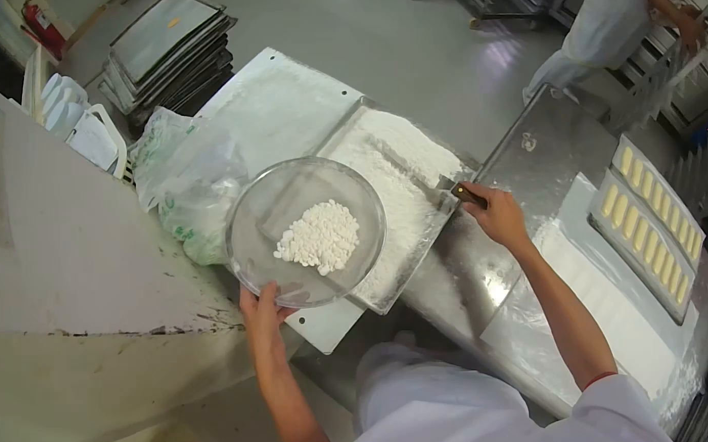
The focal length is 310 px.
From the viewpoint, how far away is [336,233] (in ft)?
1.680

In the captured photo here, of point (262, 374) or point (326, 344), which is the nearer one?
point (262, 374)

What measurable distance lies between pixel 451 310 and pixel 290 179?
372 mm

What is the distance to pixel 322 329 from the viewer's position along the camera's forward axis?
21.20 inches

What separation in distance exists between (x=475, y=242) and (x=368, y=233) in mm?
211

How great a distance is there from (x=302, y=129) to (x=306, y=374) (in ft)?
3.100

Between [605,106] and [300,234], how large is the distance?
1671 millimetres

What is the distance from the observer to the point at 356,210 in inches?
21.25

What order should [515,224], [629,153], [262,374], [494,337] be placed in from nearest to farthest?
[262,374] → [515,224] → [494,337] → [629,153]

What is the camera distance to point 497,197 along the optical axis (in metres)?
0.433

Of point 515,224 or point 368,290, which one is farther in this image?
point 368,290

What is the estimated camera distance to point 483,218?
0.441 meters

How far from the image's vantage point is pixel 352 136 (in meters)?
0.625

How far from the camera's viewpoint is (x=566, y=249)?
0.536 m

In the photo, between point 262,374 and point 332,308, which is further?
point 332,308

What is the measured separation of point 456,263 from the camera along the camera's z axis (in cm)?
55.2

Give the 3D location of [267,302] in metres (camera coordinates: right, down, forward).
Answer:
(-0.118, 0.107, 0.402)

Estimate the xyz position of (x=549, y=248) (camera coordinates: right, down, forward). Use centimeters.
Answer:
(39.0, 5.0, 54.0)

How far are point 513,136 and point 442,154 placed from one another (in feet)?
0.662

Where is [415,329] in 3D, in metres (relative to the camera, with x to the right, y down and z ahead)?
(0.237, 0.426, 1.165)

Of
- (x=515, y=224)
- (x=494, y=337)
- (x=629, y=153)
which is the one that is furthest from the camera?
(x=629, y=153)

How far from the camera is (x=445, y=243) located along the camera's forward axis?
1.852 ft

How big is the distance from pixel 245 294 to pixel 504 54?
224.5 centimetres
